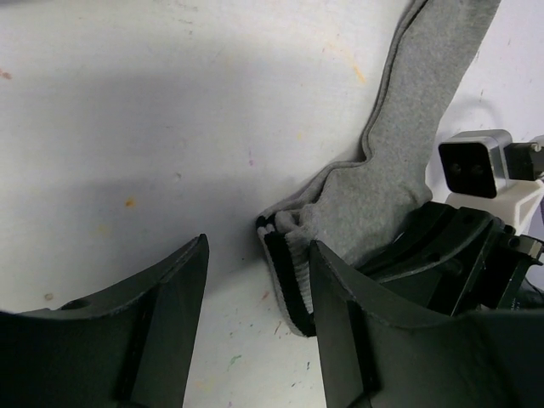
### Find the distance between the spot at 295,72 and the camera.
16.2 cm

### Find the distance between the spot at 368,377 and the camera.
6.2 cm

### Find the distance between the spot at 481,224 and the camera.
19.3 cm

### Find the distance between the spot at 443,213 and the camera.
22.1 cm

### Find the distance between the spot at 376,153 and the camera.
20.3 cm

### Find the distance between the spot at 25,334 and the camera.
4.4 cm

